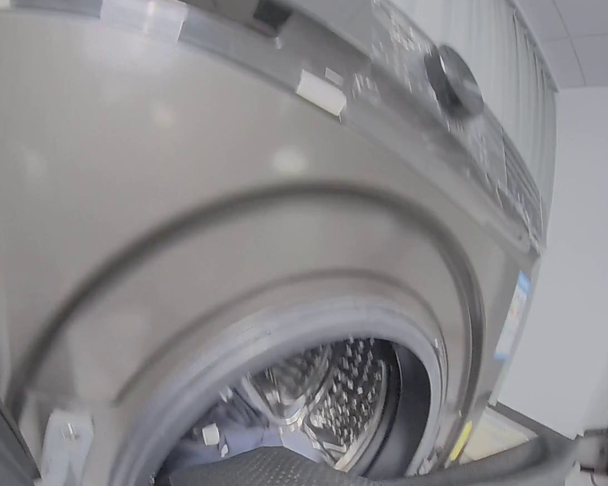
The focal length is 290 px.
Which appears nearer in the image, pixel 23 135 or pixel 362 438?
pixel 23 135

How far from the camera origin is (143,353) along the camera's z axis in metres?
0.119

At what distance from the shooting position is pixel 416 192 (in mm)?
189

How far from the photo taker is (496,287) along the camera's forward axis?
0.280m

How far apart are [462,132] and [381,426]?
331 mm

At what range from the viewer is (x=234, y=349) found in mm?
139

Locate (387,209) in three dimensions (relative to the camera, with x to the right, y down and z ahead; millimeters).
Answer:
(54, -23, 189)

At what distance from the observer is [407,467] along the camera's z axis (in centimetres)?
25.6

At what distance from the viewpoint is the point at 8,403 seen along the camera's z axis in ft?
0.250

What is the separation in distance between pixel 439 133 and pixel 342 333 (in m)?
0.151

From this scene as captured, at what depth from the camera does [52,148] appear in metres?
0.088

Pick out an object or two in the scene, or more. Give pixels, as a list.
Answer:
- plain white wall [591,237]

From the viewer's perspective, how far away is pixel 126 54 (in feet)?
0.323

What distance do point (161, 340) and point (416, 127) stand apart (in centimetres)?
19.7

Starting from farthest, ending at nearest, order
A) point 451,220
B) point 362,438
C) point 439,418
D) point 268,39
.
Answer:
point 362,438 → point 439,418 → point 451,220 → point 268,39

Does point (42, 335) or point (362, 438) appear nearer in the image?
point (42, 335)

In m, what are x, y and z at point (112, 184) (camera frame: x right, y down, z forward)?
(-0.075, -0.026, 0.102)

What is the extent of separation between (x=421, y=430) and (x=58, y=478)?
0.323 m
